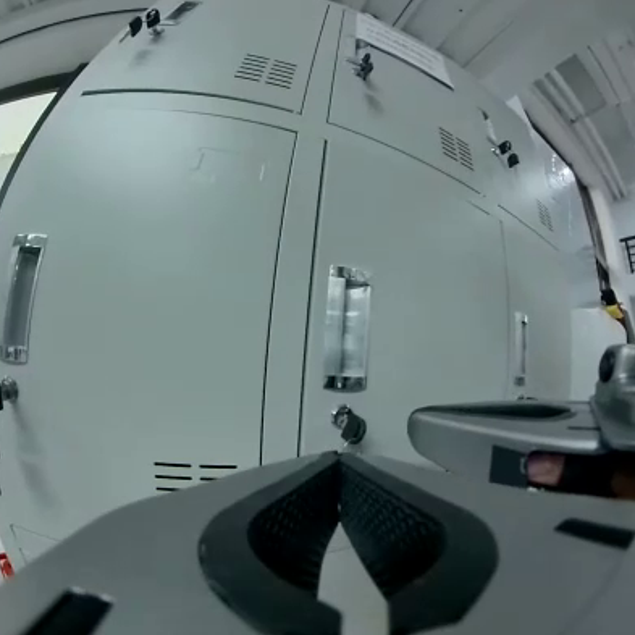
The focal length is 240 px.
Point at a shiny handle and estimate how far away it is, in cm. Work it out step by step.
Position in the image: (346, 325)
Edge pixels: (344, 392), (349, 269)
Apparent size = √((349 − 344)² + (392 − 269)²) = 123 px
Real size ≈ 11.2 cm
Depth = focal length × real size / apparent size = 240 × 11.2 / 123 = 21.9 cm
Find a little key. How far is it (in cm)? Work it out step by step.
Position in the image: (346, 425)
Edge pixels: (334, 411), (363, 440)
Apparent size = √((363 − 334)² + (440 − 411)²) = 41 px
Real size ≈ 3.5 cm
Depth = focal length × real size / apparent size = 240 × 3.5 / 41 = 20.5 cm
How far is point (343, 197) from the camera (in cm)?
22.7
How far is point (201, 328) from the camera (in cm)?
17.3
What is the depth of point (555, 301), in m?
0.391
